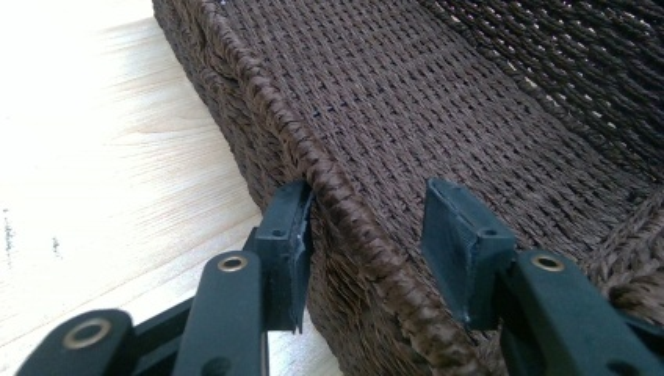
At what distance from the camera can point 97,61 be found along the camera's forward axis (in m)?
0.278

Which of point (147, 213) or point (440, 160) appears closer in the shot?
point (147, 213)

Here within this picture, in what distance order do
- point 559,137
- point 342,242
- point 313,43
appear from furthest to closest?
point 313,43, point 559,137, point 342,242

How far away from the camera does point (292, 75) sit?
0.269 metres

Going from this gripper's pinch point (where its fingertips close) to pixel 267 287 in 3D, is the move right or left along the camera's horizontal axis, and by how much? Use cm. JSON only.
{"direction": "left", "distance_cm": 2.4}

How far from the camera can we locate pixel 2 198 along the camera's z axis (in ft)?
0.658

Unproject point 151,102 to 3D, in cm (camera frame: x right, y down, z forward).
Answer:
(-13.7, -6.5, 25.6)

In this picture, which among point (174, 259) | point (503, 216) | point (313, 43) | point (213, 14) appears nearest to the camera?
point (213, 14)

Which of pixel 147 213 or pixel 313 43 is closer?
pixel 147 213

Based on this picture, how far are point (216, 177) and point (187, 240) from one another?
46 millimetres

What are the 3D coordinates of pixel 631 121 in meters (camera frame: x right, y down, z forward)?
(0.216, -0.048, 0.244)

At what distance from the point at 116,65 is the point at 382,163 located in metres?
0.233

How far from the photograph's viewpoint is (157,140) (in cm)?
23.6

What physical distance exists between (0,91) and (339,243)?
0.999 ft

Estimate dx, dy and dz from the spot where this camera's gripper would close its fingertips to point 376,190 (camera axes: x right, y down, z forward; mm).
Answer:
(19, -6, 105)

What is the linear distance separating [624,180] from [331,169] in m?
0.262

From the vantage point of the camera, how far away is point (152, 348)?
0.204ft

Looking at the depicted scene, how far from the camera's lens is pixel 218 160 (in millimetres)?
231

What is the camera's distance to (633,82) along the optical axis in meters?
0.236

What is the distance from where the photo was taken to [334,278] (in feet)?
0.348

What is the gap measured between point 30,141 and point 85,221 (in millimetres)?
82

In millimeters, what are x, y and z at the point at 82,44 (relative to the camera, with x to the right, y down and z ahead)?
(-214, -123, 288)

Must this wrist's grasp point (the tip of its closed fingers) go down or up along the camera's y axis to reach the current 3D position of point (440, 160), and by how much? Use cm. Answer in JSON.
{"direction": "up", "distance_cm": 2.7}

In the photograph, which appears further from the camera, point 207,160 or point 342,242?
point 207,160

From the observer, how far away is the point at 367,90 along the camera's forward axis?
270 mm

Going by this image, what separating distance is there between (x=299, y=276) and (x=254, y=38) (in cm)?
26.5

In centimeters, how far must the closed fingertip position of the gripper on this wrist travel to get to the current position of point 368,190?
10.5
